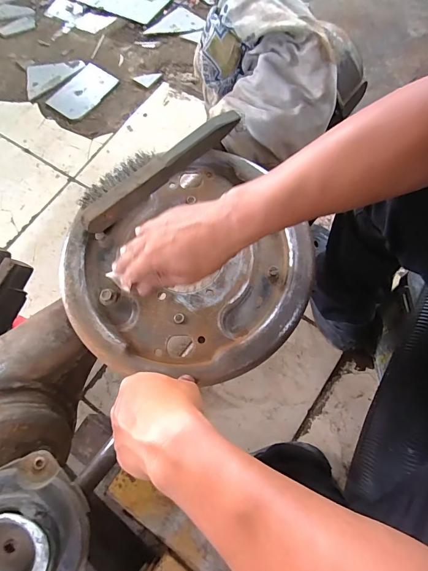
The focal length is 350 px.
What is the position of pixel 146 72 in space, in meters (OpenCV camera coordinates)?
(-0.194, -0.617, 1.023)

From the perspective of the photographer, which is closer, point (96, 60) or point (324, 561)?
point (324, 561)

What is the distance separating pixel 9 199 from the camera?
0.905 m

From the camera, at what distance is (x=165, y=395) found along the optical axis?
272 mm

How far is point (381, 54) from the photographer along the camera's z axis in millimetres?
940

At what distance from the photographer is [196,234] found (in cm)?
32.2

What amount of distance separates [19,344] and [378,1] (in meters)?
1.233

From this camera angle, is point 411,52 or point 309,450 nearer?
point 309,450

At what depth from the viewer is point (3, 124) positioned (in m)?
0.982

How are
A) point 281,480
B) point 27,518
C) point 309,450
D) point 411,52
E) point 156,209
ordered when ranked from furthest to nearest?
point 411,52 → point 309,450 → point 156,209 → point 27,518 → point 281,480

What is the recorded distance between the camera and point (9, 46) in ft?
3.513

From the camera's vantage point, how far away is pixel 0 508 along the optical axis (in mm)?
310

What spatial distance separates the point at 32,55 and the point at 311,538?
4.433 ft

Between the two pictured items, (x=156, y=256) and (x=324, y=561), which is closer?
(x=324, y=561)

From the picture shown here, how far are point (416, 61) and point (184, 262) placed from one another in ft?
3.243

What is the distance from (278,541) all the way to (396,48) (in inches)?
45.49

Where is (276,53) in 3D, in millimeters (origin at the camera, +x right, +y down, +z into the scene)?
(82, -307, 468)

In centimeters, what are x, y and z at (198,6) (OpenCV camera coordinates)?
(-4.9, -87.0, 110.3)

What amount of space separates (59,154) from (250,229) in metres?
0.819

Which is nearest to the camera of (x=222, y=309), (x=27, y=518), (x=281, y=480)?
(x=281, y=480)

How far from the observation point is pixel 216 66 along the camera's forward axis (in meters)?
0.510

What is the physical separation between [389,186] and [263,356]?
8.11 inches

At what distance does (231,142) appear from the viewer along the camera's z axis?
487 mm
